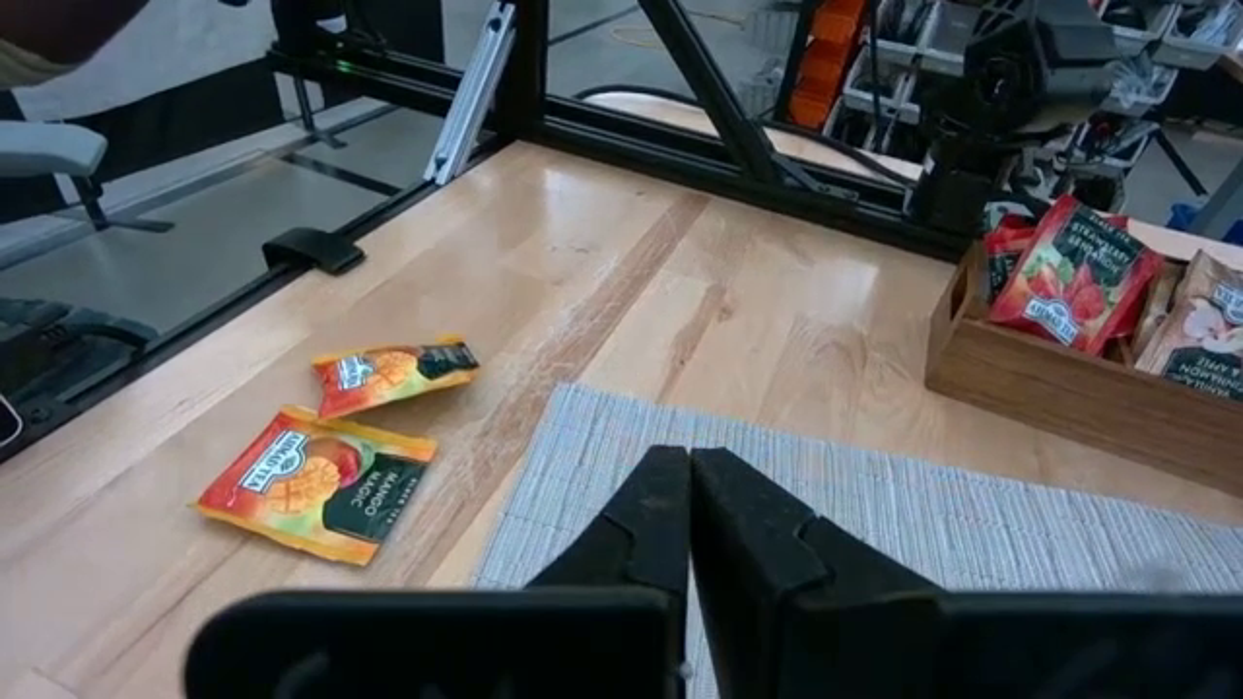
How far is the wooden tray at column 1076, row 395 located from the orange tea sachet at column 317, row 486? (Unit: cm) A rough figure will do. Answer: 37
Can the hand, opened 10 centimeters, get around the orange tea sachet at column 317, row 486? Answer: yes
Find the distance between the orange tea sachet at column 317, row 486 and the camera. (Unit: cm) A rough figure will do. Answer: 26
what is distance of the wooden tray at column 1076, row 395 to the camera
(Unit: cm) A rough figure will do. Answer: 32
